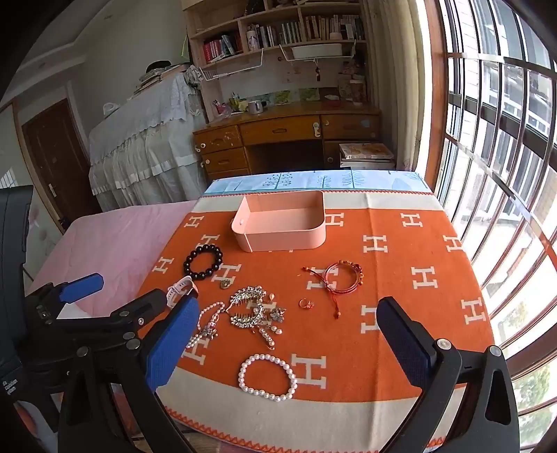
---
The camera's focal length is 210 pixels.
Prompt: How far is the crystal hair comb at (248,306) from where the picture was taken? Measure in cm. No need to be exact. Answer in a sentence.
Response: In this image, the depth of the crystal hair comb at (248,306) is roughly 32 cm.

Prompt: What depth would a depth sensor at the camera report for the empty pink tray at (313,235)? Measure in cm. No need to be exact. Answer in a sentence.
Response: The camera is separated from the empty pink tray at (313,235) by 37 cm.

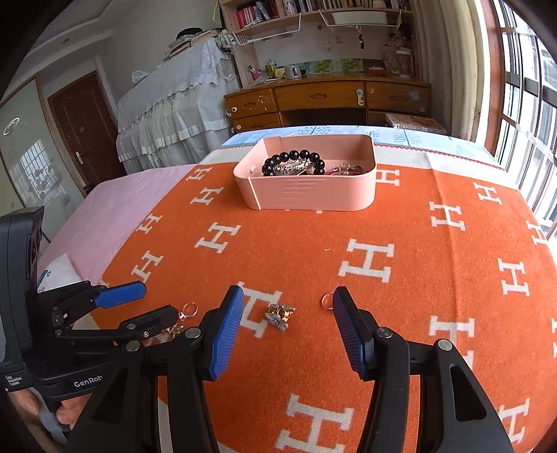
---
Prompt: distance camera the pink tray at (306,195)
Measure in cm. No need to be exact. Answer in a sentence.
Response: Relative to the camera, the pink tray at (306,195) sits at a depth of 24 cm.

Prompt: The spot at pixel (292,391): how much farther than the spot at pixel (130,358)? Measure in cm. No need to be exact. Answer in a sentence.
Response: Relative to the camera, the spot at pixel (292,391) is deeper than the spot at pixel (130,358) by 7 cm.

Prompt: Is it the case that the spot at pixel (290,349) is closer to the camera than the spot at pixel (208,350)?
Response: no

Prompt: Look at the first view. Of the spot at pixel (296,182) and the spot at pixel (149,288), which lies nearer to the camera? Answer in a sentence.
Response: Checking the spot at pixel (296,182) against the spot at pixel (149,288), the one with less depth is the spot at pixel (149,288).

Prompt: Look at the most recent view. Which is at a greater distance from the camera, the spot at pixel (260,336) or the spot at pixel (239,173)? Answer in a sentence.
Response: For the spot at pixel (260,336) versus the spot at pixel (239,173), the deeper object is the spot at pixel (239,173).

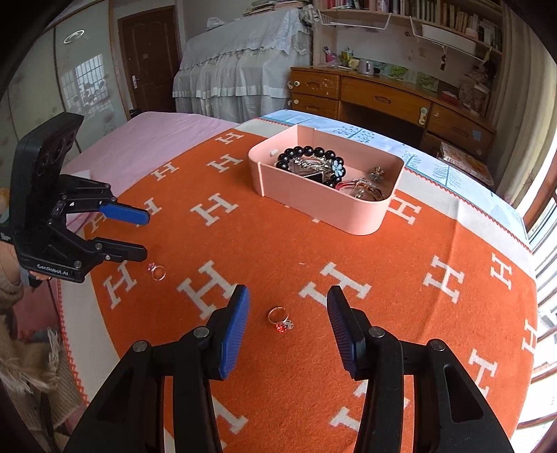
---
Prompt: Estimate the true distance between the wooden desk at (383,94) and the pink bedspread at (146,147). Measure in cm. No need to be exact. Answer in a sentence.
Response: In the real scene, the wooden desk at (383,94) and the pink bedspread at (146,147) are separated by 116 cm, point to point.

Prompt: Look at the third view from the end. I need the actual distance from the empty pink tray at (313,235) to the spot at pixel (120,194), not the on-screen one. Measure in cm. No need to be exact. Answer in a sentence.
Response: Between the empty pink tray at (313,235) and the spot at pixel (120,194), the distance is 203 cm.

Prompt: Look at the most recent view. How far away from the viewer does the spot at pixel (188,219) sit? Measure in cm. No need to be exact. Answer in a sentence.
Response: The spot at pixel (188,219) has a depth from the camera of 24 cm.

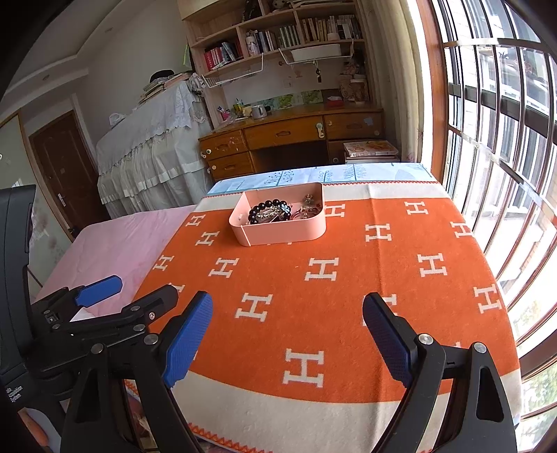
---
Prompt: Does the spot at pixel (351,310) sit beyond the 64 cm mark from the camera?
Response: no

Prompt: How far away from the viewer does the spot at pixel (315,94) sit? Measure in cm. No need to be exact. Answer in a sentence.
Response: As far as I can tell, the spot at pixel (315,94) is 142 cm from the camera.

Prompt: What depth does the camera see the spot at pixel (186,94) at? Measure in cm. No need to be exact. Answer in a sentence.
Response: Seen from the camera, the spot at pixel (186,94) lies at a depth of 119 cm.

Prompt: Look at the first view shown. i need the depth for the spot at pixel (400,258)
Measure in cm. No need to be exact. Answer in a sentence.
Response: In camera coordinates, the spot at pixel (400,258) has a depth of 34 cm.

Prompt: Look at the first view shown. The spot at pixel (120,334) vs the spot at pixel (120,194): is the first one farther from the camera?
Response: no

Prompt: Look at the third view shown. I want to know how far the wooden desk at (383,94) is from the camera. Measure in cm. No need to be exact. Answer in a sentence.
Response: The wooden desk at (383,94) appears at a camera distance of 81 cm.

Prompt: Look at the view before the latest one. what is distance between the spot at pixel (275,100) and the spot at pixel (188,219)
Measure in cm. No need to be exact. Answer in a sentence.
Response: The real-world distance between the spot at pixel (275,100) and the spot at pixel (188,219) is approximately 133 cm.

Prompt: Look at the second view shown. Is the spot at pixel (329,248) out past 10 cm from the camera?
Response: yes

